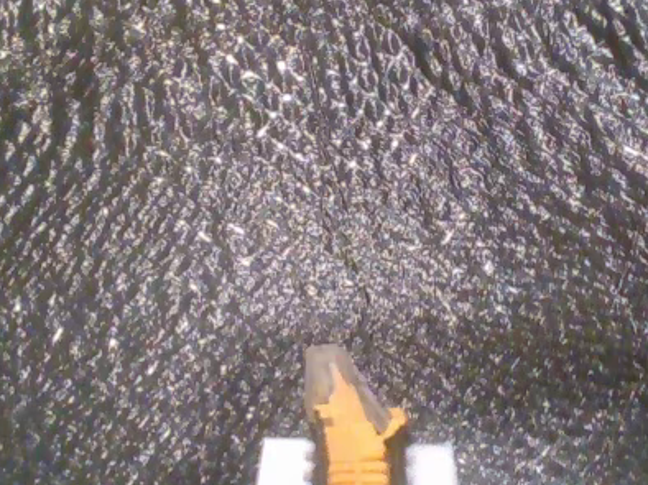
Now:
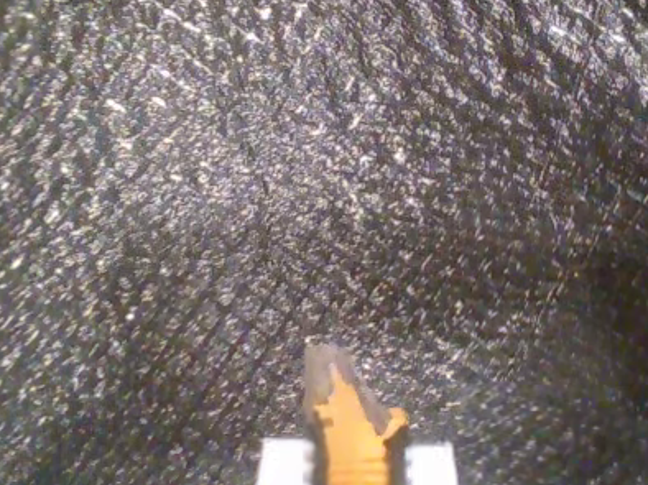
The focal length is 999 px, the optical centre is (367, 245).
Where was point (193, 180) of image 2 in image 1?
[303, 292]
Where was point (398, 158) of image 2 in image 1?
[487, 270]
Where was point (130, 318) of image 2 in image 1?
[249, 417]
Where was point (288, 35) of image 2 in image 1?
[386, 162]
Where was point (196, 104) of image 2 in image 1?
[305, 225]
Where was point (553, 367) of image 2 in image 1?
[637, 463]
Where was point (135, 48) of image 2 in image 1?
[253, 178]
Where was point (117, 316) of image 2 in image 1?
[238, 416]
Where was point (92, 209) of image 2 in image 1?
[217, 320]
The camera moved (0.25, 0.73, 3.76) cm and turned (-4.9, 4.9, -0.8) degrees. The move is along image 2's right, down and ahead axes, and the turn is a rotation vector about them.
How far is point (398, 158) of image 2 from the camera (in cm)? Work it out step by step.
Same point in image 1: (487, 270)
Lens distortion: small
Without the rotation = (487, 270) rotated by (4.9, -4.9, 0.8) degrees = (401, 186)
Disparity in y = 186 − 158 = 28 px
Pixels from centre = 186 − 245 = -59 px
Depth = (focal length × move down − pixels from centre × move ahead) ÷ disparity = (999 × 0.73 − (-59) × 3.76) ÷ 28 = (729.27 − (-221.84)) ÷ 28 = 951.11 ÷ 28 = 34.0 cm
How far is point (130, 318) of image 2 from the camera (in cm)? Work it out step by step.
Same point in image 1: (249, 417)
Lens distortion: small
Without the rotation = (249, 417) rotated by (4.9, -4.9, 0.8) degrees = (161, 330)
Disparity in x = 161 − 130 = 31 px
Pixels from centre = 161 − 367 = -206 px
Depth = (focal length × move right − pixels from centre × move ahead) ÷ disparity = (999 × 0.25 − (-206) × 3.76) ÷ 31 = (249.75 − (-774.56)) ÷ 31 = 1024.31 ÷ 31 = 33.0 cm
